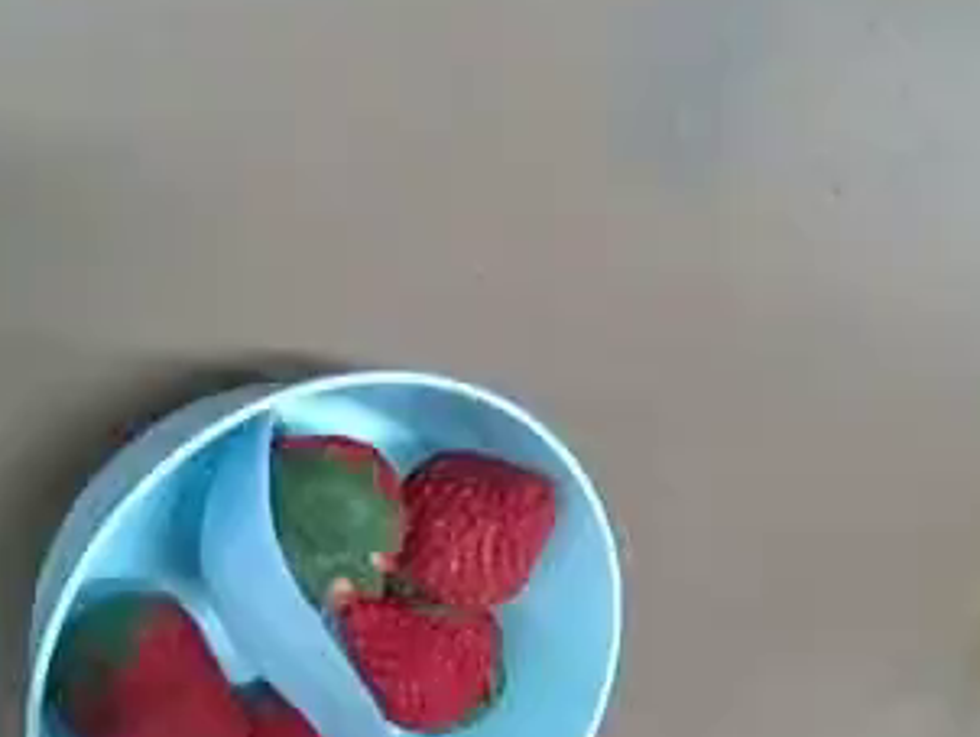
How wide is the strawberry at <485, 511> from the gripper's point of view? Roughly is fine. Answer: Best guess: 3 centimetres.
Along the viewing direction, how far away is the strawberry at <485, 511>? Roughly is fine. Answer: The camera is 25 centimetres from the strawberry at <485, 511>.
